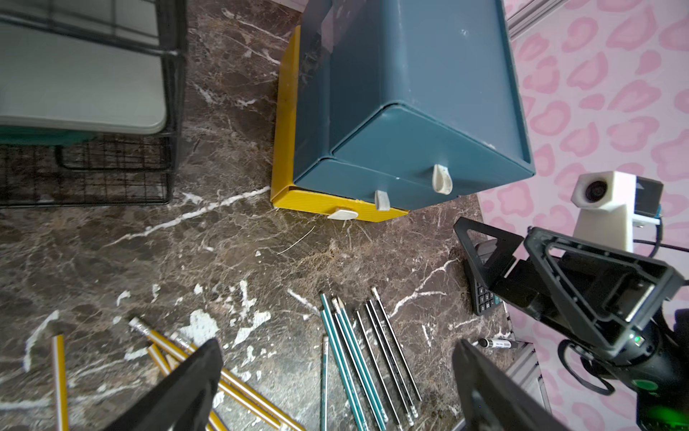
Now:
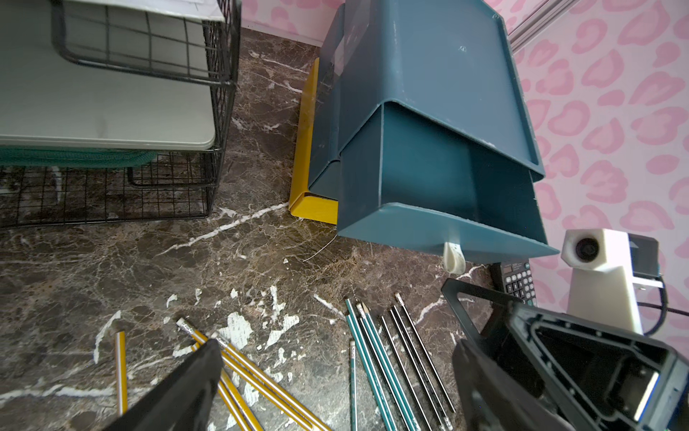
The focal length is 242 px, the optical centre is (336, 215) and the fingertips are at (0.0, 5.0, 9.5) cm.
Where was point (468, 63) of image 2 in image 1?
[468, 50]
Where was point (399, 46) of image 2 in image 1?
[403, 33]
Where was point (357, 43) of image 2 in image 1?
[351, 20]
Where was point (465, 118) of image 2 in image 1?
[463, 117]
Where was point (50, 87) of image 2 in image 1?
out of view
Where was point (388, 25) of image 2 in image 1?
[391, 6]
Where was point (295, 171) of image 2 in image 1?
[276, 159]
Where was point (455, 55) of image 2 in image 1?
[457, 41]
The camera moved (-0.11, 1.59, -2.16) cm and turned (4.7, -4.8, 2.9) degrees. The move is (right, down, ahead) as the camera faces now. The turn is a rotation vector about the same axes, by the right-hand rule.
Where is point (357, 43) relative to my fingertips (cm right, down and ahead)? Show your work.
In image 1: (351, 20)
Lens distortion: small
With the camera's turn undone = (351, 20) rotated by (-4.7, 4.8, -2.9) degrees = (361, 49)
Parallax in y = 49 - 43 = 6 px, too small to triangulate
Depth ≈ 21.5 cm
Right of the camera ≈ 1.8 cm
Down from the camera ≈ -14.3 cm
From the fingertips = (right, down, depth) - fingertips = (1.8, -14.3, 21.5) - (0.0, 5.0, 9.5) = (1.8, -19.3, 12.0) cm
Would the fingertips close on that exact spot? no
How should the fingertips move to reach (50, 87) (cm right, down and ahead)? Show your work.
In image 1: out of view, so can't triangulate
Depth ≈ 12.6 cm
Right of the camera ≈ -15.0 cm
Down from the camera ≈ -6.3 cm
From the fingertips = (right, down, depth) - fingertips = (-15.0, -6.3, 12.6) - (0.0, 5.0, 9.5) = (-15.0, -11.3, 3.1) cm
Would the fingertips close on that exact spot? no
